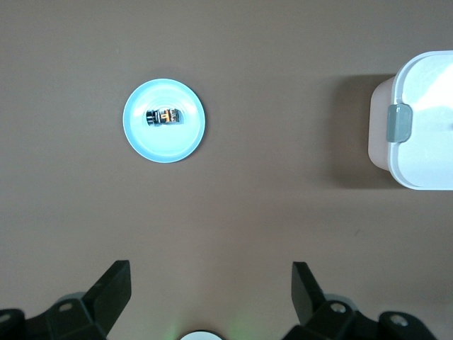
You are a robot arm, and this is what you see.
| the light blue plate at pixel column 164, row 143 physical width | 7.2 in |
